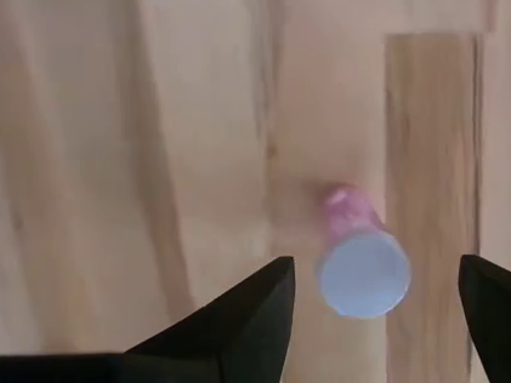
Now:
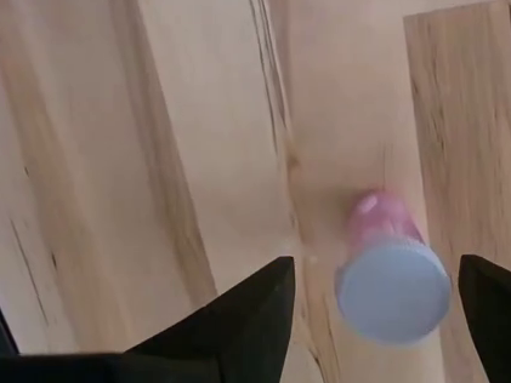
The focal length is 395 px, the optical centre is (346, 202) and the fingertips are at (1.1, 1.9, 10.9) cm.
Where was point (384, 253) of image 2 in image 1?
[362, 242]
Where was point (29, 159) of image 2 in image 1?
[3, 132]
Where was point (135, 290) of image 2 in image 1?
[107, 272]
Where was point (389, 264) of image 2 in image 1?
[364, 252]
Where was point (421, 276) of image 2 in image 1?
[389, 265]
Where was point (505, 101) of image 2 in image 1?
[461, 119]
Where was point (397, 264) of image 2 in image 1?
[371, 252]
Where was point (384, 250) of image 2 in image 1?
[362, 239]
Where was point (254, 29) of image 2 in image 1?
[250, 28]
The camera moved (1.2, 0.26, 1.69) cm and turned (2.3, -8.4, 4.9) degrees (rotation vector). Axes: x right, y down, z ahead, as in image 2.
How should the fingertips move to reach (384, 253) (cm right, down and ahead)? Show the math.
Match in image 1: (362, 242)
Lens distortion: small
Corrected for the turn = (362, 242) rotated by (-2.3, 8.4, -4.9) degrees = (425, 255)
Parallax in x = 425 - 384 = 41 px
Pixels from centre = 425 - 346 = 79 px
Depth = (focal length * move right - pixels from centre * move ahead) / parallax = (395 * 1.2 - 79 * 1.69) / 41 = (474 - 133.51) / 41 = 340.49 / 41 = 8.3 cm
Right of the camera = (x - centre x) * depth / focal length = (384 - 346) * 8.3 / 395 = 0.8 cm
Down from the camera = (y - centre y) * depth / focal length = (253 - 202) * 8.3 / 395 = 1.1 cm
Offset = (right, down, depth) - fingertips = (0.8, 1.1, 8.3) - (1.1, 1.9, 10.9) = (-0.3, -0.8, -2.6) cm
Between the fingers? maybe
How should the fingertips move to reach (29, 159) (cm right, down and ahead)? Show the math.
Match in image 1: (3, 132)
Lens distortion: small
Corrected for the turn = (3, 132) rotated by (-2.3, 8.4, -4.9) degrees = (91, 179)
Parallax in x = 91 - 29 = 62 px
Pixels from centre = 91 - 346 = -255 px
Depth = (focal length * move right - pixels from centre * move ahead) / parallax = (395 * 1.2 - (-255) * 1.69) / 62 = (474 - (-430.95)) / 62 = 904.95 / 62 = 14.6 cm
Right of the camera ~ -11.9 cm
Down from the camera ~ -1.6 cm
Offset = (right, down, depth) - fingertips = (-11.9, -1.6, 14.6) - (1.1, 1.9, 10.9) = (-13.0, -3.5, 3.7) cm
Between the fingers? no
